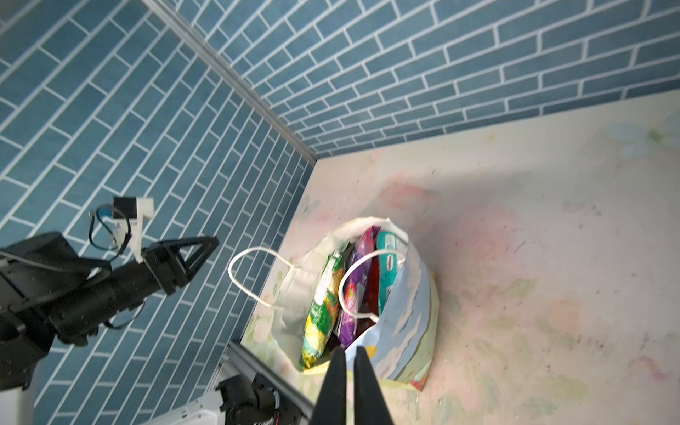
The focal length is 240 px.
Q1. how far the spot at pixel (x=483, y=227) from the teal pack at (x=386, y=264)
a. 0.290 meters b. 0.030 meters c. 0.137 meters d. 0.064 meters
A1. a. 0.290 meters

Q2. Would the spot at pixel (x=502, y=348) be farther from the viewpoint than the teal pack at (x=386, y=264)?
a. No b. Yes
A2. b. Yes

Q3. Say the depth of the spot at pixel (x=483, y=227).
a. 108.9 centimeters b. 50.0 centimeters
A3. b. 50.0 centimeters

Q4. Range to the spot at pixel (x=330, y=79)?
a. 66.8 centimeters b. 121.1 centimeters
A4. a. 66.8 centimeters

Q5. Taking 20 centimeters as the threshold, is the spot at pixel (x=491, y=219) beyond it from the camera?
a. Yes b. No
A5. a. Yes

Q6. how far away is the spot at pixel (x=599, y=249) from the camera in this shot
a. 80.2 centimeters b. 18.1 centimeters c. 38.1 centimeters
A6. c. 38.1 centimeters

